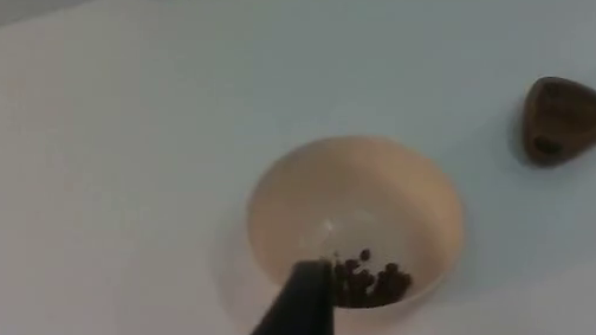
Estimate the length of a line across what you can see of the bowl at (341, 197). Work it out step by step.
Physical size ≈ 14.5 cm
Opposite edges: (249, 199), (462, 230)
Size in the image = √((462 - 249)² + (230 - 199)²) = 215 px
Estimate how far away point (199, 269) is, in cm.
53.3
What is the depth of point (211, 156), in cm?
61.4
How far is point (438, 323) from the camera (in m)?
0.501
